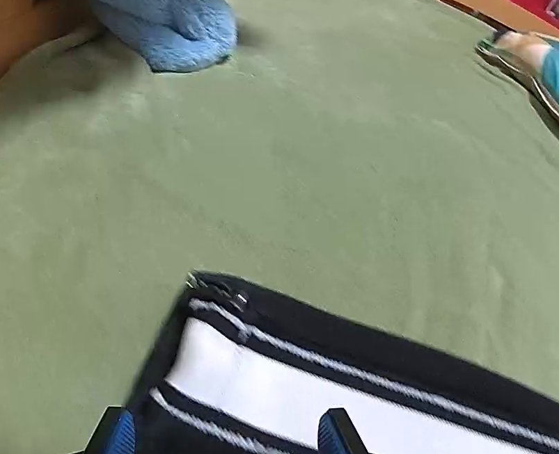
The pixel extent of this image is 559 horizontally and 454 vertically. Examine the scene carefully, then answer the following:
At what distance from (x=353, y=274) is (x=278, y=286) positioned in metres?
0.046

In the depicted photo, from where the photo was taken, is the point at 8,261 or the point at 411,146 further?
the point at 411,146

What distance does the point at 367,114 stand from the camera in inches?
15.05

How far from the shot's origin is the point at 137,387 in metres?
0.160

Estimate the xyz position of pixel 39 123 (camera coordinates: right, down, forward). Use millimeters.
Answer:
(-172, -84, 276)

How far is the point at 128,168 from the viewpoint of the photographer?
0.261m

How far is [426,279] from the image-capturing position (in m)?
0.253

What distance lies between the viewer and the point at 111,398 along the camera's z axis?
158mm

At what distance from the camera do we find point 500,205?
338 millimetres

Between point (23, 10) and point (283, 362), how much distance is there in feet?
1.242

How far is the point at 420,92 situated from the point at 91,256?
0.400 metres

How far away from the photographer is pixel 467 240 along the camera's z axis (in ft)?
0.956

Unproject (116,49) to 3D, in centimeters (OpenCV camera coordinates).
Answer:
(-14.8, -17.9, 36.9)

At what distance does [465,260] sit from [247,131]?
181 mm

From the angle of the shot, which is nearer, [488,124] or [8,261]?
[8,261]

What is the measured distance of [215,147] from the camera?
0.295 metres

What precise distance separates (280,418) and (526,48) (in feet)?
2.298

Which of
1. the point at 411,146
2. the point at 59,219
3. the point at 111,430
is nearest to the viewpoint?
the point at 111,430

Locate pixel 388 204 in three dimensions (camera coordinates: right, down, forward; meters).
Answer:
(0.077, -0.018, 0.295)

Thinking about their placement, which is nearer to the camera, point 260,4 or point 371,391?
point 371,391

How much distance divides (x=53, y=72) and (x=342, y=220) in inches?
10.82

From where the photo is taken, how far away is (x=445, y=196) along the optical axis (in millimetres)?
322

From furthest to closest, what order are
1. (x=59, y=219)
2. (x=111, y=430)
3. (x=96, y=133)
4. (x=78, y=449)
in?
1. (x=96, y=133)
2. (x=59, y=219)
3. (x=78, y=449)
4. (x=111, y=430)
